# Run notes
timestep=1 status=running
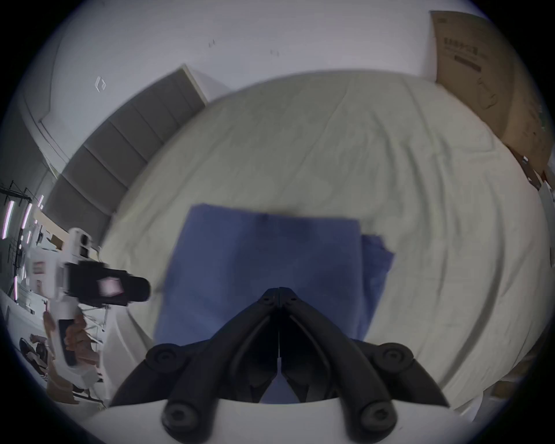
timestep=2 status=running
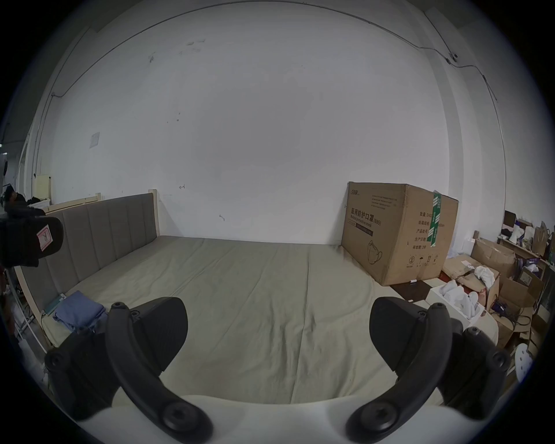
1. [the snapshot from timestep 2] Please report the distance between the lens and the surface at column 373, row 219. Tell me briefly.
That's 81.1 cm.
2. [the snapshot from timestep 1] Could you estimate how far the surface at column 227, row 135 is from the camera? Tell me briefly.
38.7 cm, roughly.
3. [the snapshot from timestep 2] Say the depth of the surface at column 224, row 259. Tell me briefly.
Its depth is about 85.9 cm.
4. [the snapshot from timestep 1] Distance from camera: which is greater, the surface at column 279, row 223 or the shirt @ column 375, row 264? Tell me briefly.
I think the surface at column 279, row 223.
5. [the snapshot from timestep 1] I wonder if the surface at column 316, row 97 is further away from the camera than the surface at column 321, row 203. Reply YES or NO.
YES
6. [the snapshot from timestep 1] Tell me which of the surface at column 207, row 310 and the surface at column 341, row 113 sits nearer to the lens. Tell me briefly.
The surface at column 207, row 310 is in front.
